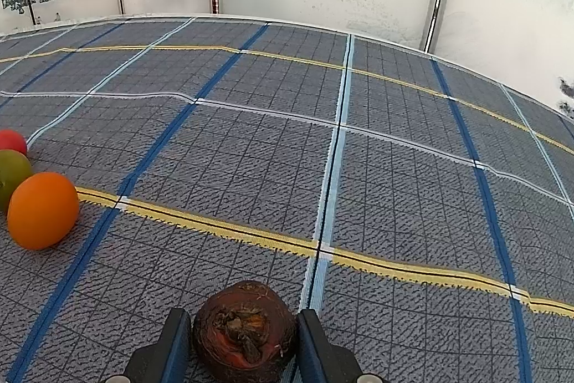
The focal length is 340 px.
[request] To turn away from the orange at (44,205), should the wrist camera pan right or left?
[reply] right
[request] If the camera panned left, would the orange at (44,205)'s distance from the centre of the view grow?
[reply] no
